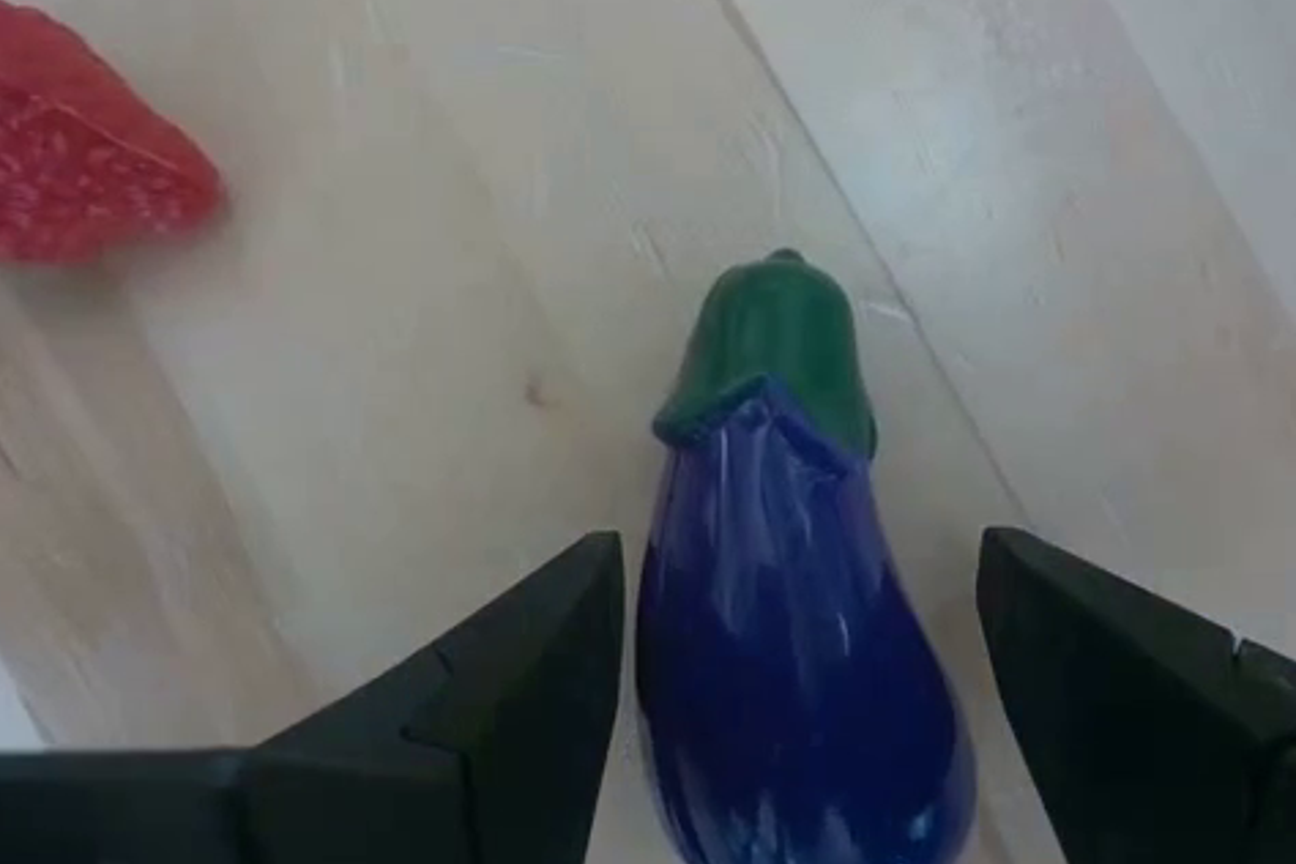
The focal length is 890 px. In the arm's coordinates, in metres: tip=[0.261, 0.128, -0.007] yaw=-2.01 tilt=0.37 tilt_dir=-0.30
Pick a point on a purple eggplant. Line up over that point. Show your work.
Purple eggplant: at (783, 652)
Spot straight below the gripper: (809, 562)
Error right in the picture ≈ -0.003 m
Error up in the picture ≈ -0.007 m
Picture right, in the arm's axes = (cos(yaw), sin(yaw)) = (cos(-2.01), sin(-2.01)) = (-0.425, -0.905)
Picture up, in the arm's axes = (-sin(yaw), cos(yaw)) = (0.905, -0.425)
Move = error right × picture right + error up × picture up = -0.003 × (-0.425, -0.905) + (-0.007) × (0.905, -0.425) = (-0.005, 0.006) m
New position = tip + move = (0.261, 0.128) + (-0.005, 0.006) = (0.256, 0.134) m
Distance to move = √((-0.005)² + 0.006²) = 0.008 m
Lined up before the move (within 0.02 m)? 0.008 < 0.02, so yes
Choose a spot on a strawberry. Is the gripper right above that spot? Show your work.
Strawberry: at (20, 135)
Spot straight below the gripper: (809, 562)
Error right in the picture ≈ -0.092 m
Error up in the picture ≈ 0.051 m
Picture right, in the arm's axes = (cos(yaw), sin(yaw)) = (cos(-2.01), sin(-2.01)) = (-0.425, -0.905)
Picture up, in the arm's axes = (-sin(yaw), cos(yaw)) = (0.905, -0.425)
Move = error right × picture right + error up × picture up = -0.092 × (-0.425, -0.905) + 0.051 × (0.905, -0.425) = (0.085, 0.062) m
New position = tip + move = (0.261, 0.128) + (0.085, 0.062) = (0.346, 0.190) m
Distance to move = √(0.085² + 0.062²) = 0.105 m
Lined up (within 0.02 m)? 0.105 ≥ 0.02, so no
